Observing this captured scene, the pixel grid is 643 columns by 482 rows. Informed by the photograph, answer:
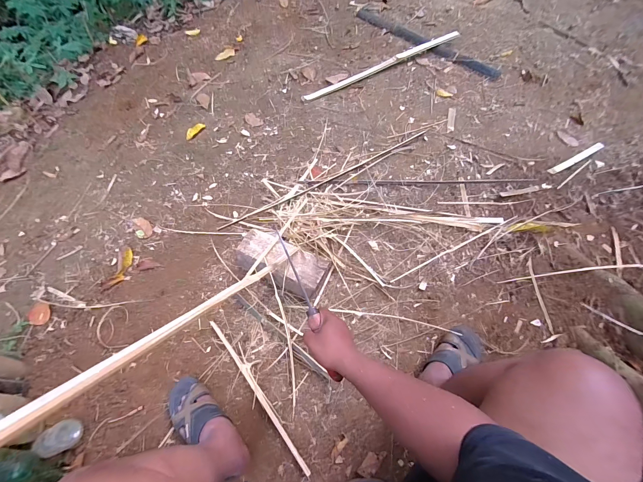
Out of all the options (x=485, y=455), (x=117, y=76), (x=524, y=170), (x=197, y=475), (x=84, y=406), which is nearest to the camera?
(x=485, y=455)

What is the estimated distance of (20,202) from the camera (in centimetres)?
118.1

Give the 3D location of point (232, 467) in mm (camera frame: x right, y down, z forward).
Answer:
(-200, 509, 646)

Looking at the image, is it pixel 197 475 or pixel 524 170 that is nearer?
pixel 197 475

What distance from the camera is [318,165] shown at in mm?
1147

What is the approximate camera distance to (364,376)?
0.433m

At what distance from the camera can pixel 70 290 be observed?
3.136ft

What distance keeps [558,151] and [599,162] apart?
15.0 centimetres

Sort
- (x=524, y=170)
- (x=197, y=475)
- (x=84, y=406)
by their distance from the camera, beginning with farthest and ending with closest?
(x=524, y=170)
(x=84, y=406)
(x=197, y=475)

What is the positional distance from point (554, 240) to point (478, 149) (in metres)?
0.449

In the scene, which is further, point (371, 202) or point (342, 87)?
point (342, 87)

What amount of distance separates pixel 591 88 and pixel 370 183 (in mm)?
1206

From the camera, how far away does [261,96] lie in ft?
4.473

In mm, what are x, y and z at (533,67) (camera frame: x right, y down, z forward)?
(1004, -824, 1362)

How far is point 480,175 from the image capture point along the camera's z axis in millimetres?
1119

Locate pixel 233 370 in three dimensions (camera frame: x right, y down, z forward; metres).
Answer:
(-0.249, 0.369, 0.819)

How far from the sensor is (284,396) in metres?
0.786

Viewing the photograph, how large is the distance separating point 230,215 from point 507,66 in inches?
57.21

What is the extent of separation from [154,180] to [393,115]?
1.044m

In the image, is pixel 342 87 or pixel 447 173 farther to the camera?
pixel 342 87

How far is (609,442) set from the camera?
1.077 feet

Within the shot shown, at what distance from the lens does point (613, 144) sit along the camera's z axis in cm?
117.0

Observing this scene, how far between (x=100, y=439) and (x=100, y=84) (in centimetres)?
167.3
